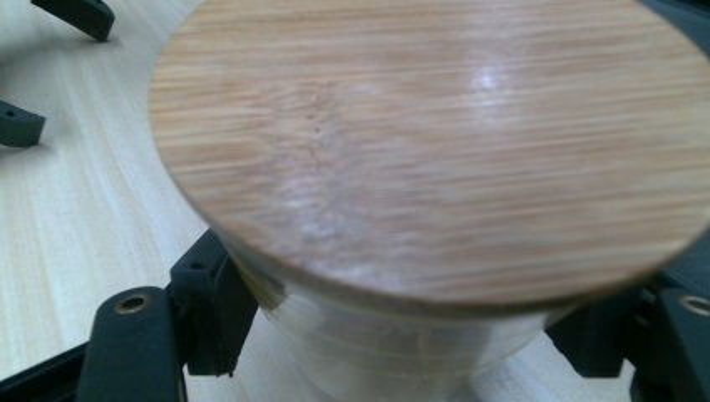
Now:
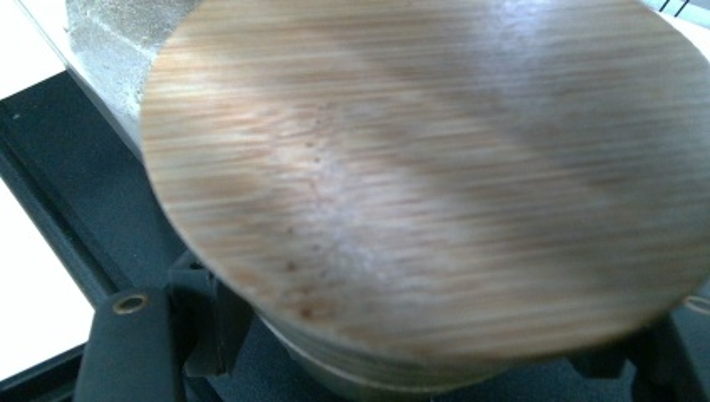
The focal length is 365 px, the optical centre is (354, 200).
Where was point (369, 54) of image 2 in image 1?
moved
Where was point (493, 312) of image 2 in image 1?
moved
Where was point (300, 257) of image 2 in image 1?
moved
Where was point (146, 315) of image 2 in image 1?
on the gripper
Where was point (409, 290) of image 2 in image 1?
moved
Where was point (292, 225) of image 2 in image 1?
moved
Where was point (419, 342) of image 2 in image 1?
moved
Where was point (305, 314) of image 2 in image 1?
moved
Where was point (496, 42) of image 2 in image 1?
moved
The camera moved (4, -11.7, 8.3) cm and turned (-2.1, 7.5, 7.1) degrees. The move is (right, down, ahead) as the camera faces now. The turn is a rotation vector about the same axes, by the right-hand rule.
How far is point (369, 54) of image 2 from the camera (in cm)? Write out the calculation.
Same point in image 1: it moved, so can't triangulate
Depth by eye ≈ 5.6 cm
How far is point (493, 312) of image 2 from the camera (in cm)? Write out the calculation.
Same point in image 1: it moved, so can't triangulate
Depth by eye ≈ 3.8 cm
